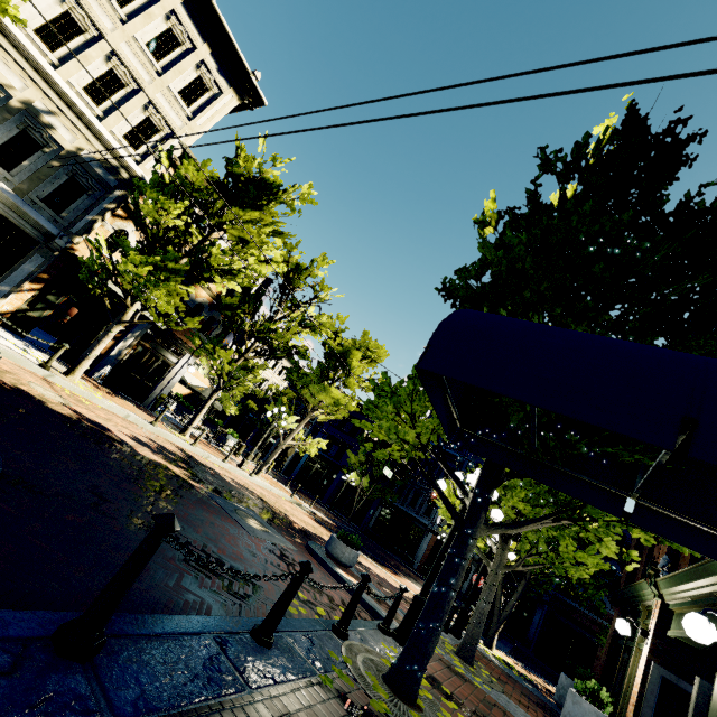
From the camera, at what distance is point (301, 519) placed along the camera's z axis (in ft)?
51.8

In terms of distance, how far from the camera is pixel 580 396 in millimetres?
2727

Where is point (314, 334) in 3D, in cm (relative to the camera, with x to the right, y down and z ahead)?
(-218, -119, 1764)

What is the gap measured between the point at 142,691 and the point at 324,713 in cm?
186

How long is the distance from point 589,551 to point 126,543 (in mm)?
10279

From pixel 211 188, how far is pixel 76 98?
5.86m

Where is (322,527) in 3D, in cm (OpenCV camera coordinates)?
(-180, 835, 1775)

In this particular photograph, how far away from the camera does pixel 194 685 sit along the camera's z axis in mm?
2553

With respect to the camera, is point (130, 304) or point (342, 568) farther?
point (130, 304)

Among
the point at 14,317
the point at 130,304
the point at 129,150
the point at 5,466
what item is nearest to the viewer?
the point at 5,466

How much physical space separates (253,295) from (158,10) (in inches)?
428

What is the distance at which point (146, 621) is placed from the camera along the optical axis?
2848 mm

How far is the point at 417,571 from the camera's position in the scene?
28234 mm

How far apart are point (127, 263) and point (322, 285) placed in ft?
33.2

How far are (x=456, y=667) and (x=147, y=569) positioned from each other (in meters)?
7.25

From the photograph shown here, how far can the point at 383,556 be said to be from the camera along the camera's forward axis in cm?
2416

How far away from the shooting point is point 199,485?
941 centimetres

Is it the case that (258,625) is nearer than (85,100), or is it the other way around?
(258,625)

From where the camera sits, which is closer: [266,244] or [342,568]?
[342,568]

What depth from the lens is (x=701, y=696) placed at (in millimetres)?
5246

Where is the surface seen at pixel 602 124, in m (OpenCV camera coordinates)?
(4.90, -4.70, 7.21)

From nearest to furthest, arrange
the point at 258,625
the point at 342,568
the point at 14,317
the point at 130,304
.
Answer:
the point at 258,625 → the point at 342,568 → the point at 130,304 → the point at 14,317

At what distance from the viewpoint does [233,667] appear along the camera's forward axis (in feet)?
9.89
